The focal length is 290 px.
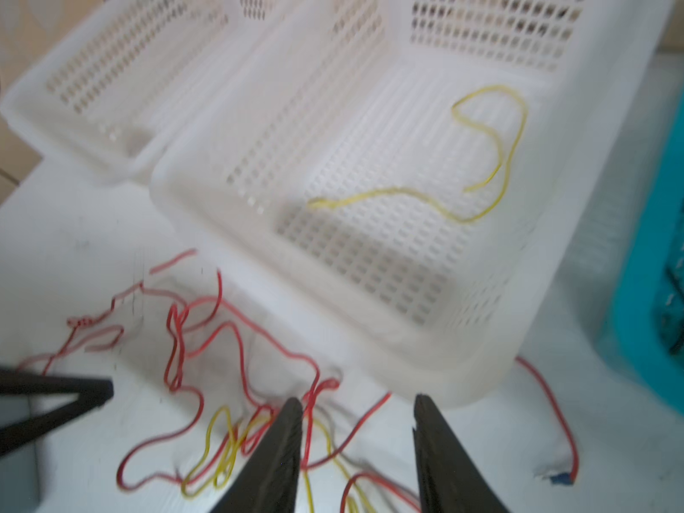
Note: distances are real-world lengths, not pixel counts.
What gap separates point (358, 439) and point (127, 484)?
0.195m

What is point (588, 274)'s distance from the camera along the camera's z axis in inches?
8.44

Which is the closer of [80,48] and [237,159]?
[237,159]

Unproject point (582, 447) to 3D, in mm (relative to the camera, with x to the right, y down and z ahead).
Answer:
(156, 116, 181)

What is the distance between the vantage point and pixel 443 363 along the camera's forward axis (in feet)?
0.445

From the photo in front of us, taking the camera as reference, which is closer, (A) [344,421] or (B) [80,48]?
(A) [344,421]

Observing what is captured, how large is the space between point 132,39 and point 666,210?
1.824 feet

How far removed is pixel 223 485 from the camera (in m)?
0.228

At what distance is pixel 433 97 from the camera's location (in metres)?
0.310

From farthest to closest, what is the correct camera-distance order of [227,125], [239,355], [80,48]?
[80,48], [239,355], [227,125]

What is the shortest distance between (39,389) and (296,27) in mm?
301

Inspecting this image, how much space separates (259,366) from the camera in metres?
0.256

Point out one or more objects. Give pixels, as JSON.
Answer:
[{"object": "single yellow cable", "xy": [500, 159]}]

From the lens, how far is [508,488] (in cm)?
18.4

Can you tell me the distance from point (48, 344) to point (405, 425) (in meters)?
0.373

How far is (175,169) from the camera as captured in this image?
8.83 inches

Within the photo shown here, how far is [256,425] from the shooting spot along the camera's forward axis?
23.9cm

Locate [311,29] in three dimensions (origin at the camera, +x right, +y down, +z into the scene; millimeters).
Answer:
(-28, -198, 264)
